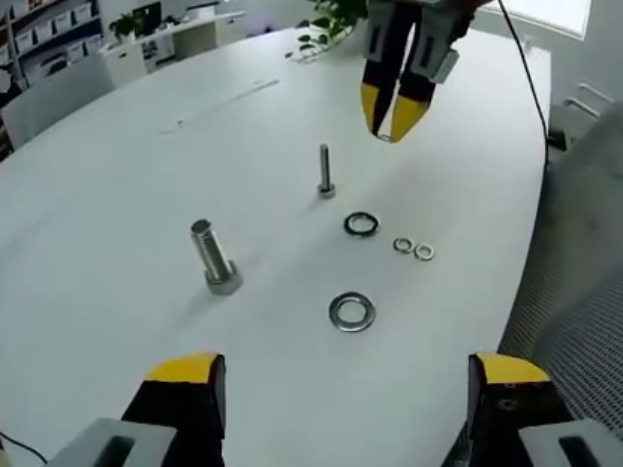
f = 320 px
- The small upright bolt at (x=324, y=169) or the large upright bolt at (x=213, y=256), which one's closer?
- the large upright bolt
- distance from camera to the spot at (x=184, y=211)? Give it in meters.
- 0.349 m
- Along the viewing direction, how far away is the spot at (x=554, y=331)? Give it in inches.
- 7.4 in
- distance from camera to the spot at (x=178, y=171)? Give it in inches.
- 16.3 in
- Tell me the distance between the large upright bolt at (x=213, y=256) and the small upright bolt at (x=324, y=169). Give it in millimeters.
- 152 mm
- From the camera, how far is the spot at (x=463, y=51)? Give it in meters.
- 0.937 m
